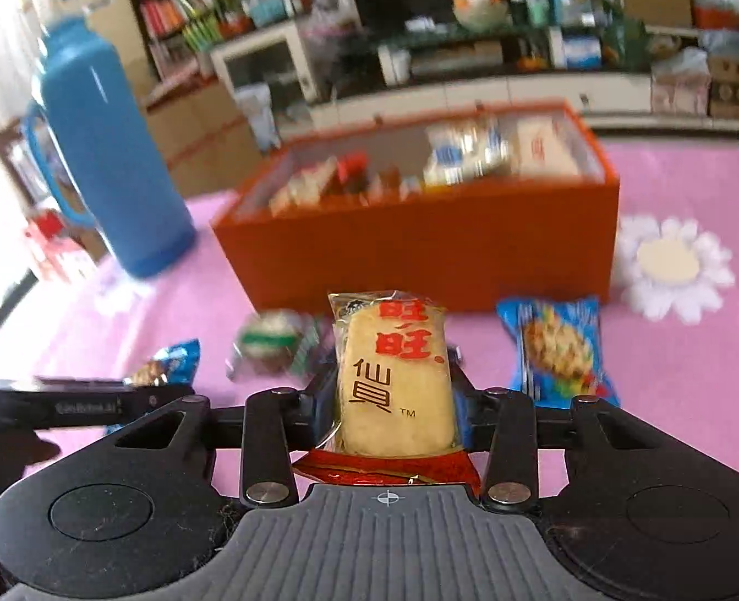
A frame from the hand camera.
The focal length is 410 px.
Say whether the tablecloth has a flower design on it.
Yes, white flowers.

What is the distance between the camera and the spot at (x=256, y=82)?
Roughly 67.2 inches.

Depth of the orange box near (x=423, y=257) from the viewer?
Roughly 10.6 inches.

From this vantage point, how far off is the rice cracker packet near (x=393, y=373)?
Roughly 4.8 inches.

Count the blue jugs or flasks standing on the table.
There is one blue flask on the table.

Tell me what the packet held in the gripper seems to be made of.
It seems to be made of thin, clear plastic film with printing on it.

